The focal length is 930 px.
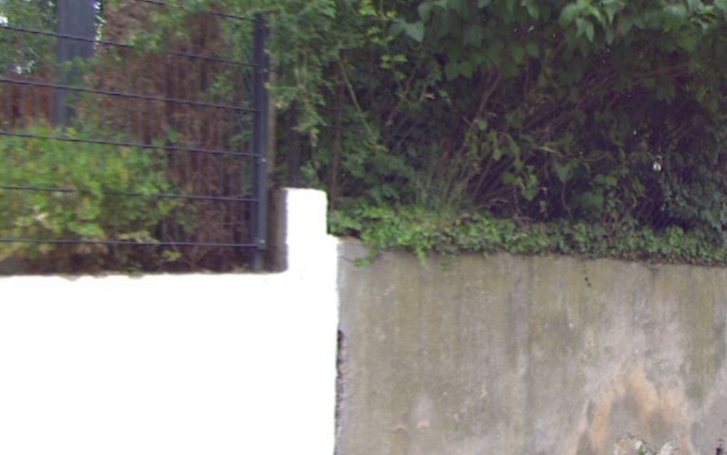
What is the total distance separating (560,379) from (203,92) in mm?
2428

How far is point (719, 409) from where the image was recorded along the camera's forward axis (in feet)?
19.4

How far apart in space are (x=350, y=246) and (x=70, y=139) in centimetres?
129

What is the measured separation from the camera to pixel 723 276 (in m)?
6.04

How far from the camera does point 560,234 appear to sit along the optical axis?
5330mm

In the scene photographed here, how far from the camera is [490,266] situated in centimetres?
497

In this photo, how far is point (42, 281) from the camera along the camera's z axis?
3848 mm

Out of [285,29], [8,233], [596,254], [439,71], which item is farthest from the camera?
[596,254]

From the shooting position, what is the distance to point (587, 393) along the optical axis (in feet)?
17.4

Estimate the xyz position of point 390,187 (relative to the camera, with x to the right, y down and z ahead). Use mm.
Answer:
(160, -211, 5184)

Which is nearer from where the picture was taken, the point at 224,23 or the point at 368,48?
the point at 224,23

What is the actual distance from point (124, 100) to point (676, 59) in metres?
3.07

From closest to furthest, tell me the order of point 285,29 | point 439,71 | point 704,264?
point 285,29 → point 439,71 → point 704,264

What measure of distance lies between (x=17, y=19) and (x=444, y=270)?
219cm

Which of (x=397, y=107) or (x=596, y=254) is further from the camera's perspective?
(x=596, y=254)

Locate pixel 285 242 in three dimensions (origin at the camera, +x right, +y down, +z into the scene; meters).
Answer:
(-0.35, 0.07, 4.48)

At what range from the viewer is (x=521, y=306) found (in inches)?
200

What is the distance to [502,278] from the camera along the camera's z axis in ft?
16.5

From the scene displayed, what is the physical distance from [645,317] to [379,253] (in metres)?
1.99

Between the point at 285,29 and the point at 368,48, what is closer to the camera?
the point at 285,29

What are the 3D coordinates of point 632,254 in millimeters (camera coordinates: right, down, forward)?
(1658, 155, 5582)

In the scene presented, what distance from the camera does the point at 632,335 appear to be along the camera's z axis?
5531 mm

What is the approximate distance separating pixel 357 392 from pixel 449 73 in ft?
5.94
